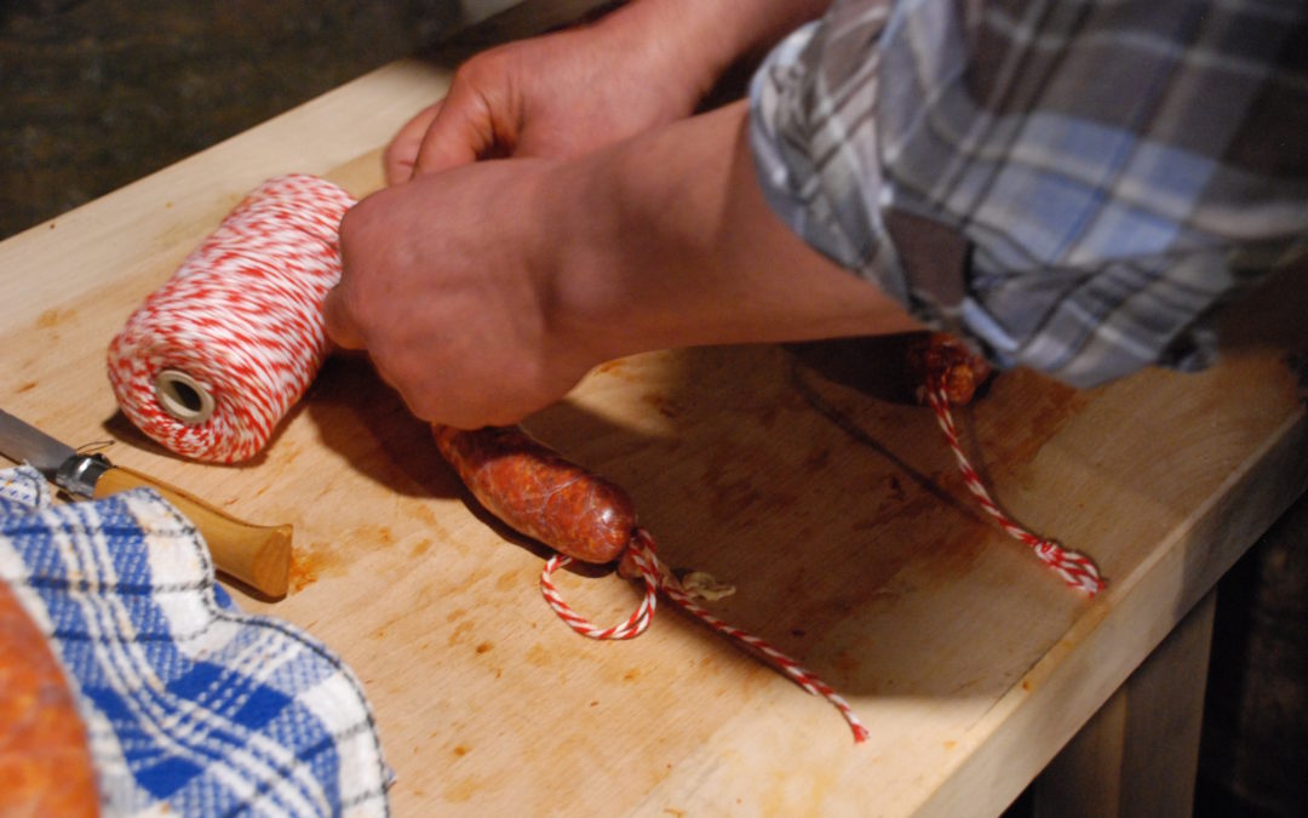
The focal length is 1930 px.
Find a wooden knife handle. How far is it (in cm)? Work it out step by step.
Location: (222, 535)
Edge pixels: (107, 472), (290, 573)
Span in the image = sqrt((290 - 107)^2 + (573 - 472)^2) = 209 px
Actual span ≈ 8.7 cm
Depth = focal length * actual span / span in the image = 1930 * 8.7 / 209 = 80.3 cm
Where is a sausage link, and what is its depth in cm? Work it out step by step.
Location: (541, 491)
Edge pixels: (431, 428), (627, 541)
Span in the image = sqrt((627 - 431)^2 + (541 - 428)^2) = 226 px
Actual span ≈ 9.5 cm
Depth = focal length * actual span / span in the image = 1930 * 9.5 / 226 = 81.1 cm
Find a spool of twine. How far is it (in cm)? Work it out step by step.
Location: (235, 326)
Edge pixels: (160, 444), (325, 179)
Span in the image = sqrt((325 - 160)^2 + (444 - 179)^2) = 312 px
Actual span ≈ 14.0 cm
Depth = focal length * actual span / span in the image = 1930 * 14.0 / 312 = 86.6 cm
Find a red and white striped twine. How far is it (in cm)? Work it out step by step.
Location: (684, 600)
Edge pixels: (549, 560), (865, 728)
Span in the image = sqrt((865 - 549)^2 + (728 - 560)^2) = 358 px
Actual span ≈ 14.9 cm
Depth = focal length * actual span / span in the image = 1930 * 14.9 / 358 = 80.3 cm
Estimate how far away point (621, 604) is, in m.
0.816
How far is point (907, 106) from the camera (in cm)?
59.5
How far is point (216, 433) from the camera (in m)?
0.860
